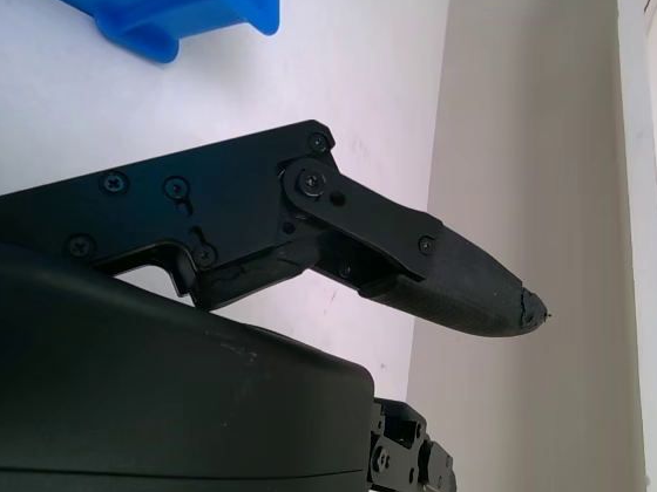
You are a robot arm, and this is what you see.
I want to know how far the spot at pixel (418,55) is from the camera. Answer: I'd estimate 56.3 cm.
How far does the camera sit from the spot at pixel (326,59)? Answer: The depth is 37.7 cm.
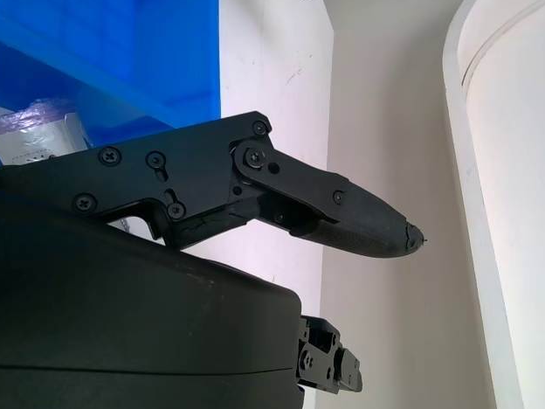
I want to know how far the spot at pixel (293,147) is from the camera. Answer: I'd estimate 50.3 cm.
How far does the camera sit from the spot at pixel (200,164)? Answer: The depth is 8.1 cm.
